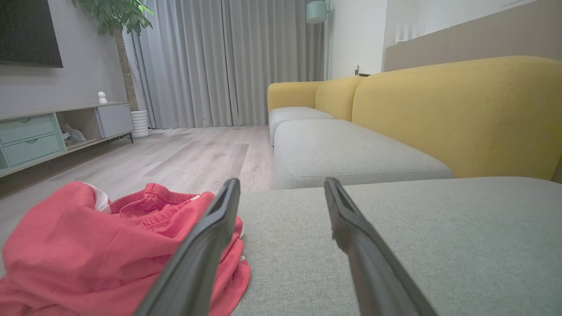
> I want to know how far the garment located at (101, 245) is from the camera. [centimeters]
The garment located at (101, 245) sits about 15.8 cm away.
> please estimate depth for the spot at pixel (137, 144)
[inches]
That's 100.9 in.
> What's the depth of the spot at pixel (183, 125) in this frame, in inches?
The spot at pixel (183, 125) sits about 140.5 in away.
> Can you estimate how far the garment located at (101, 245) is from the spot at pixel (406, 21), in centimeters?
Approximately 220.4 cm.
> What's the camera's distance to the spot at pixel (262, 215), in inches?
About 14.2 in.
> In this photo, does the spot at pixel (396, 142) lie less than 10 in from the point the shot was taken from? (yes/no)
No.
